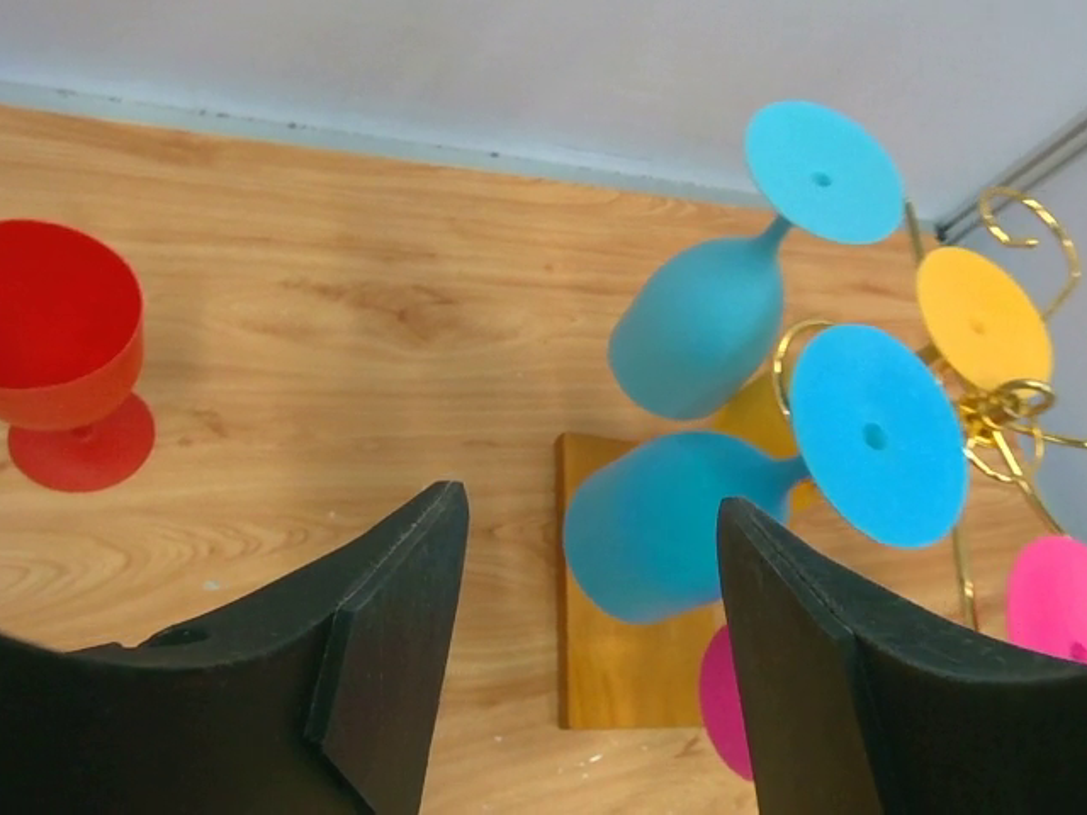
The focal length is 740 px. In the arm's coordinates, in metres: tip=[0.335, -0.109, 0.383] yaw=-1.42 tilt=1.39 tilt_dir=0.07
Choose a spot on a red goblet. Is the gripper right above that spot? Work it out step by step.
Red goblet: pixel (21, 301)
Spot straight below the gripper: (356, 704)
Error right in the picture ≈ -0.199 m
Error up in the picture ≈ 0.152 m
Picture right, in the arm's axes = (cos(yaw), sin(yaw)) = (cos(-1.42), sin(-1.42)) = (0.150, -0.989)
Picture up, in the arm's axes = (-sin(yaw), cos(yaw)) = (0.989, 0.150)
Move = error right × picture right + error up × picture up = -0.199 × (0.150, -0.989) + 0.152 × (0.989, 0.150) = (0.120, 0.220) m
Goal = tip + move = (0.335, -0.109) + (0.120, 0.220) = (0.455, 0.111) m
Distance to move = √(0.120² + 0.220²) = 0.251 m
Lined up (within 0.02 m)? 0.251 ≥ 0.02, so no
